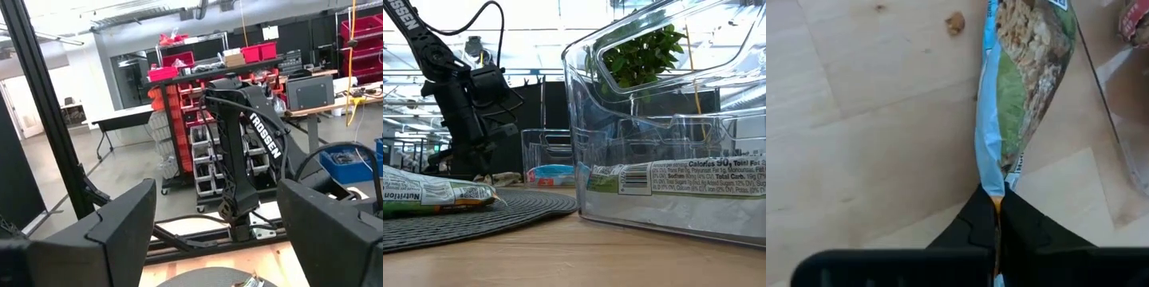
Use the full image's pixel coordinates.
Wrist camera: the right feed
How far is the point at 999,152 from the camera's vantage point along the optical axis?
3.61 inches

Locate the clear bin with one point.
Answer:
(1148, 149)

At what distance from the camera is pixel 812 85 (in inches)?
3.79

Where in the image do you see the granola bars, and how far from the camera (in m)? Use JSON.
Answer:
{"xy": [1023, 96], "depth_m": 0.092}

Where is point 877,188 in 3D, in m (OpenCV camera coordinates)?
(-0.031, 0.018, 0.102)

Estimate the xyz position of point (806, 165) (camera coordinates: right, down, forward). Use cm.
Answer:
(-5.5, 0.8, 9.6)

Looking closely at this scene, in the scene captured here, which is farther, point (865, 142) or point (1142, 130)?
point (1142, 130)

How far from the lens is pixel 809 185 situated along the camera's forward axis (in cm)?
9.6

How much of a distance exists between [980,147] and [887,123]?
38 millimetres

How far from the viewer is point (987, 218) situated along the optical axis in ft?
0.239

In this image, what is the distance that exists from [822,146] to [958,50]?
66mm

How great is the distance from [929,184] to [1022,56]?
6.1 centimetres

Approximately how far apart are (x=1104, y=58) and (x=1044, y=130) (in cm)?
5.0

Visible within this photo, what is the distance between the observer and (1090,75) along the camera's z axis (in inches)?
4.97

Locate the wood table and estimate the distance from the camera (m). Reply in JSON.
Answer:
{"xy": [828, 120], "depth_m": 0.097}

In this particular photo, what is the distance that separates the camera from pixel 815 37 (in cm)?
9.6

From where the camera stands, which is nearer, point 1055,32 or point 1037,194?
point 1055,32

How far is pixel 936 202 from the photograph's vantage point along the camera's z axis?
10.8 cm

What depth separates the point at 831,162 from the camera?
98mm
